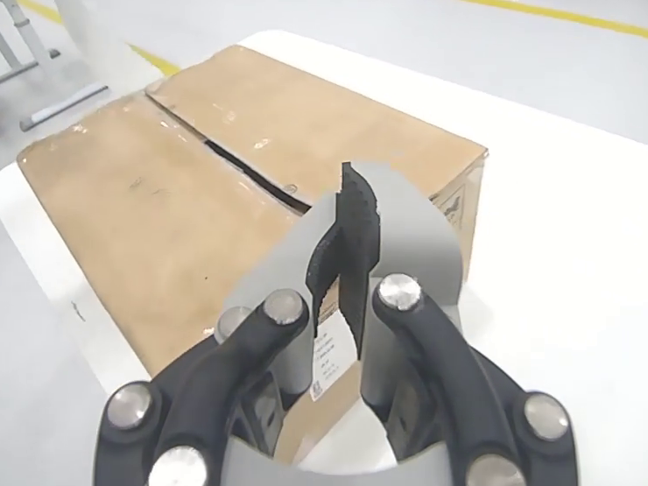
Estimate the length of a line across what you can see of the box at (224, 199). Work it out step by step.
Physical size ≈ 26.0 cm
Edge pixels: (71, 250), (442, 129)
Apparent size = √((442 - 71)² + (250 - 129)²) = 390 px
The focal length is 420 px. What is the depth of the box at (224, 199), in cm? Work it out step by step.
Depth = focal length × physical size / apparent size = 420 × 26.0 / 390 = 28.0 cm
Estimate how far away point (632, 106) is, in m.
1.513
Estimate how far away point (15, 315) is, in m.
1.155
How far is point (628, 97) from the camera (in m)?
1.550
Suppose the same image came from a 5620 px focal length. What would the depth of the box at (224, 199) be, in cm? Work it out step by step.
Depth = focal length × physical size / apparent size = 5620 × 26.0 / 390 = 374.7 cm
